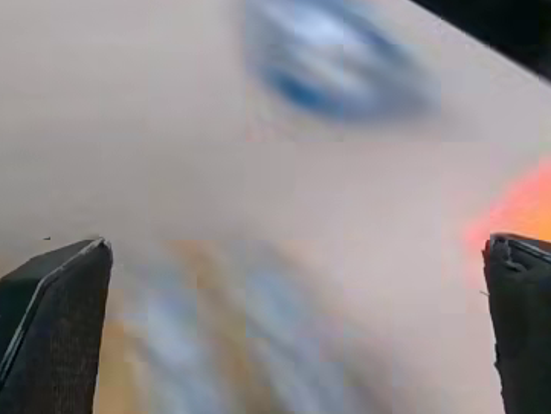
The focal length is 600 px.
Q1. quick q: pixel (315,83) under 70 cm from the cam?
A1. Yes.

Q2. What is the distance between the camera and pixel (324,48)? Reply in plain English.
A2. About 43.9 cm.

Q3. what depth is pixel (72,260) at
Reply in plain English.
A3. Somewhere near 8.7 cm.

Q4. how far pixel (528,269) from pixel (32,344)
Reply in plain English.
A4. Straight line: 6.8 cm.

